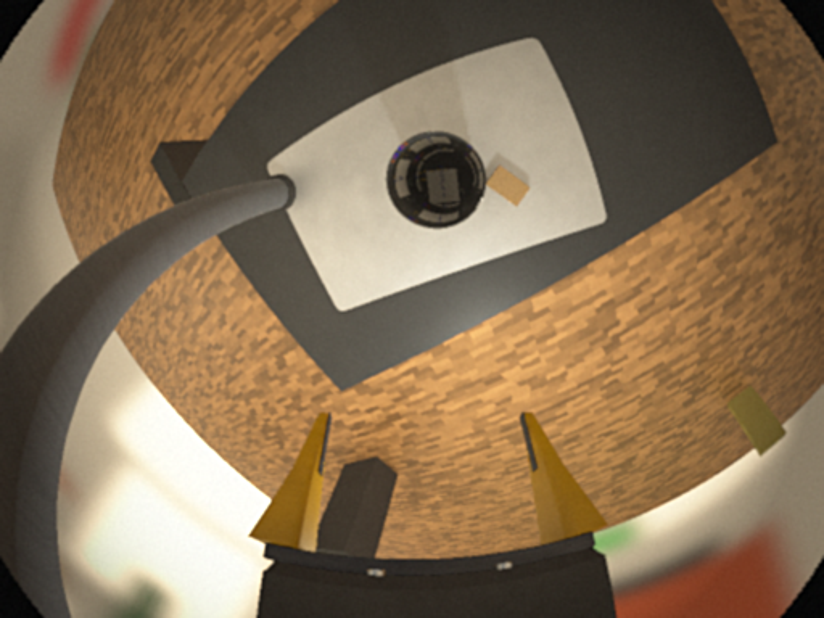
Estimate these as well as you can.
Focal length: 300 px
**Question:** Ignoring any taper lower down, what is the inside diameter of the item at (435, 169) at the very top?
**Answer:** 13 centimeters.

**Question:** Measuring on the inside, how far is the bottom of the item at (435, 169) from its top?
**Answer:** 20 centimeters.

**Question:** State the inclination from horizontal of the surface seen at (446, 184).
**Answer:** 0°.

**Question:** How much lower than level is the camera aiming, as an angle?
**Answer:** 62°.

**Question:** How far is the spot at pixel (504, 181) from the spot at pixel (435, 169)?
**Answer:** 14 centimeters.

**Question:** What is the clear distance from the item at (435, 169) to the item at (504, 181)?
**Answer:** 2 centimeters.

